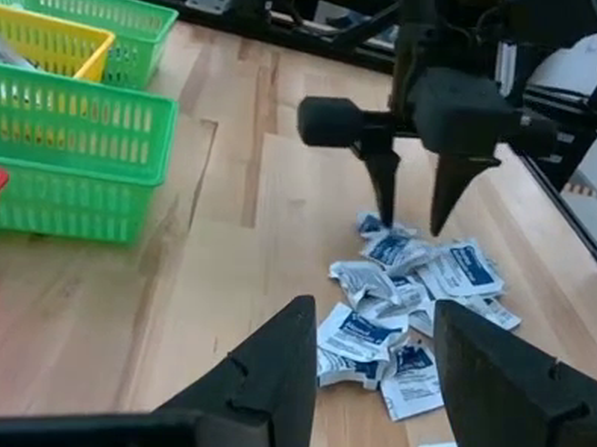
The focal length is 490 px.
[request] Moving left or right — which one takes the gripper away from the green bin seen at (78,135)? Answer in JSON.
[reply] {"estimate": "right"}
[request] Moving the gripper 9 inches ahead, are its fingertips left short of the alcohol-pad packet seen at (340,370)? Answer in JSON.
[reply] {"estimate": false}
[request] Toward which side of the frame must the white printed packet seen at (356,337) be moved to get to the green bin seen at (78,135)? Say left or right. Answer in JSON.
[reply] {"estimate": "left"}
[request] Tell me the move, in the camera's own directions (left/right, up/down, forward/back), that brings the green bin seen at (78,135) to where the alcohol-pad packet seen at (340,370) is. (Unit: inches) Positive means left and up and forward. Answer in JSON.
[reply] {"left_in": -7.6, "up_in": -5.8, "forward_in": -3.4}
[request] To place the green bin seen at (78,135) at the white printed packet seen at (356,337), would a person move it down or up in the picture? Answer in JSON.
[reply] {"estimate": "down"}
